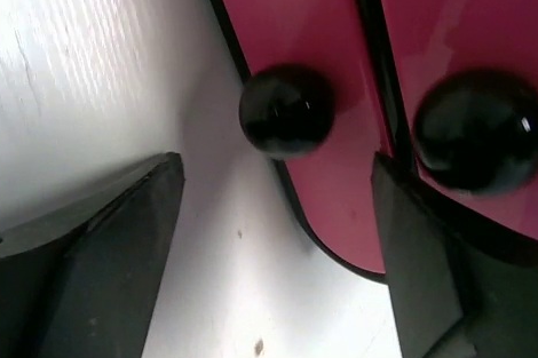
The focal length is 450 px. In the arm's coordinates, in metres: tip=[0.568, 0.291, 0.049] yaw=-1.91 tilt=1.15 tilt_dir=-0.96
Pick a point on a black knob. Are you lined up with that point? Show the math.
Black knob: pixel (483, 124)
Where the gripper would land if it went straight down: (275, 164)
Offset right in the image ≈ -0.017 m (measured parallel to the ground, though from here the point appears right of the landing spot)
Offset up in the image ≈ 0.017 m
Image right, in the arm's axes = (cos(yaw), sin(yaw)) = (cos(-1.91), sin(-1.91)) = (-0.333, -0.943)
Image up, in the arm's axes = (-sin(yaw), cos(yaw)) = (0.943, -0.333)
Move = offset right × image right + offset up × image up = -0.017 × (-0.333, -0.943) + 0.017 × (0.943, -0.333) = (0.022, 0.010) m
Goal = tip + move = (0.568, 0.291) + (0.022, 0.010) = (0.590, 0.301) m
Length of the move = √(0.022² + 0.010²) = 0.024 m
Lined up (within 0.02 m)? 0.024 ≥ 0.02, so no
